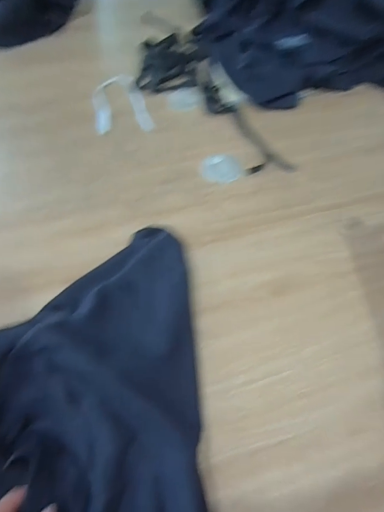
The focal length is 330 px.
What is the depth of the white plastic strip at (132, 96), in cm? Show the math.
Opposite edges: (94, 124), (154, 124)
True size ≈ 11.5 cm
Size in the image = 154 - 94 = 60 px
Depth = focal length * true size / size in the image = 330 * 11.5 / 60 = 63.2 cm
